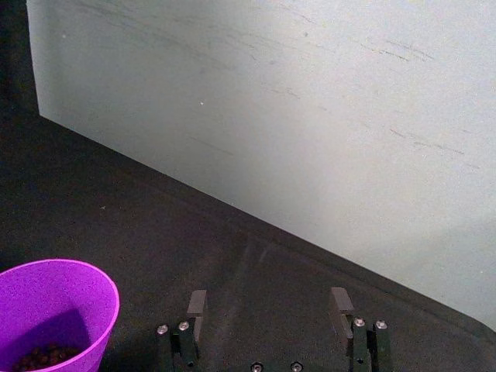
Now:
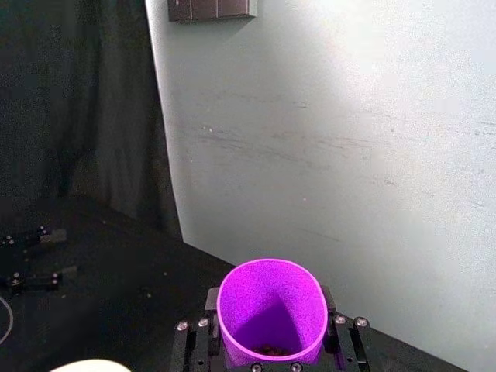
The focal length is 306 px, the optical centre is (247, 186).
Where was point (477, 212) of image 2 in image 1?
[363, 134]
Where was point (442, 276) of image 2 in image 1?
[320, 195]
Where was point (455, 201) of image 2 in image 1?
[347, 121]
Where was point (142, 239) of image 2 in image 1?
out of view
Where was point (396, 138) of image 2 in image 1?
[308, 44]
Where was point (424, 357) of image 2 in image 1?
[302, 244]
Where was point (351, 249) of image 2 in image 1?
[242, 164]
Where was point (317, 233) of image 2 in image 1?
[209, 144]
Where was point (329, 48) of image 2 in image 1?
out of view
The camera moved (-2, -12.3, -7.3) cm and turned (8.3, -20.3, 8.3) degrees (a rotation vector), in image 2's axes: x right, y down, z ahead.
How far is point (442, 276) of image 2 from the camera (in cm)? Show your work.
Match in image 1: (320, 195)
Lens distortion: small
Without the rotation = (320, 195) rotated by (-8.3, 20.3, -8.3) degrees = (457, 224)
Disparity in y = 224 − 276 = -52 px
Pixels from centre = 224 − 186 = 38 px
Depth = (focal length × move down − pixels from centre × move ahead) / disparity = (306 × (-12.3) − 38 × (-7.3)) / (-52) = (-3763.8 − (-277.4)) / (-52) = -3486.4 / (-52) = 67.0 cm
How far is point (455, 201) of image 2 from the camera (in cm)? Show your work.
Match in image 1: (347, 121)
Lens distortion: small
Without the rotation = (347, 121) rotated by (-8.3, 20.3, -8.3) degrees = (474, 133)
Disparity in y = 133 − 201 = -68 px
Pixels from centre = 133 − 186 = -53 px
Depth = (focal length × move down − pixels from centre × move ahead) / disparity = (306 × (-12.3) − (-53) × (-7.3)) / (-68) = (-3763.8 − 386.9) / (-68) = -4150.7 / (-68) = 61.0 cm
